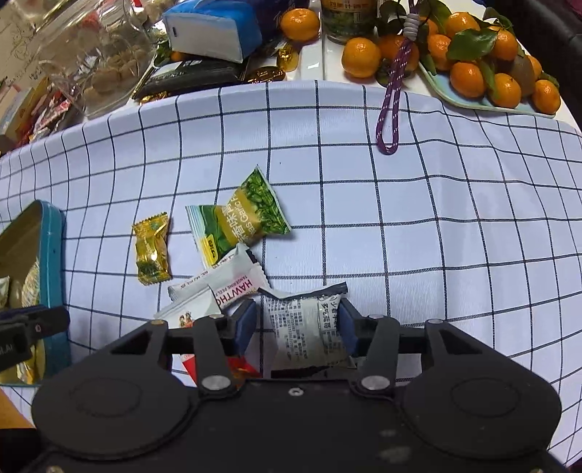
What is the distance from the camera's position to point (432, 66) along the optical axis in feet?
0.67

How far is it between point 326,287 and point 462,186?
0.13 meters

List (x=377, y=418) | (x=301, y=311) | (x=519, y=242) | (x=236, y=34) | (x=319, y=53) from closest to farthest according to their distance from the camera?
(x=377, y=418)
(x=301, y=311)
(x=519, y=242)
(x=236, y=34)
(x=319, y=53)

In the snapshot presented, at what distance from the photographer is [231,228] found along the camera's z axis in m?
0.17

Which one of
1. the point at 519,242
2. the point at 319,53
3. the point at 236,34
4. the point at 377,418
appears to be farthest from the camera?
the point at 319,53

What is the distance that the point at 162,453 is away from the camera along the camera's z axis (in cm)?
3.3

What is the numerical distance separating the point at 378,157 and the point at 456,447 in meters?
0.20

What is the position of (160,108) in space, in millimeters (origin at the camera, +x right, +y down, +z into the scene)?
(-124, -118, 202)

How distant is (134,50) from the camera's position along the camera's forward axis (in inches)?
9.64

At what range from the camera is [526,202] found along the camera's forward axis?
0.17 meters

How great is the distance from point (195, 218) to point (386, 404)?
172 mm

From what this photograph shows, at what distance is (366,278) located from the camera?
0.564 ft

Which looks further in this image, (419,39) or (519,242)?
(419,39)

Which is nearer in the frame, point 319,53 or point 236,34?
point 236,34

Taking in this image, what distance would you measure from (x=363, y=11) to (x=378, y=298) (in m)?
0.28

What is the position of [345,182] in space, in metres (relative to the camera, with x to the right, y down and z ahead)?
(0.035, -0.042, 0.196)

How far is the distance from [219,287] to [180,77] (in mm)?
224

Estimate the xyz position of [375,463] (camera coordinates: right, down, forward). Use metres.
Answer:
(0.013, 0.038, 0.033)

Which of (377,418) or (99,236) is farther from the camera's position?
(99,236)

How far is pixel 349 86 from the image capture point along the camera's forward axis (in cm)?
20.1

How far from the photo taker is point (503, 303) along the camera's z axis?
15.1 cm

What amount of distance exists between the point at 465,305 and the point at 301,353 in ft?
0.38

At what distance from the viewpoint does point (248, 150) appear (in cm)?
21.5
